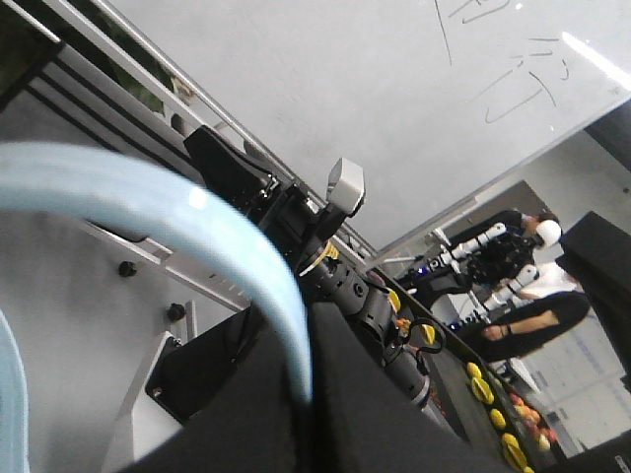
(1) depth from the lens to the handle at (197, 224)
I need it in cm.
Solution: about 7 centimetres
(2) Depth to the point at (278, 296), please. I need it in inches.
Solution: about 3 inches
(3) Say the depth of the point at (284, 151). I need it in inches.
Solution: about 40 inches
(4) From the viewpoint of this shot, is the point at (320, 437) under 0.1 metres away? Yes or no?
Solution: yes
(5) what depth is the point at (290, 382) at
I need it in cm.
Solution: about 8 centimetres
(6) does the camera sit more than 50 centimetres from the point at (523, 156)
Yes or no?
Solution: yes
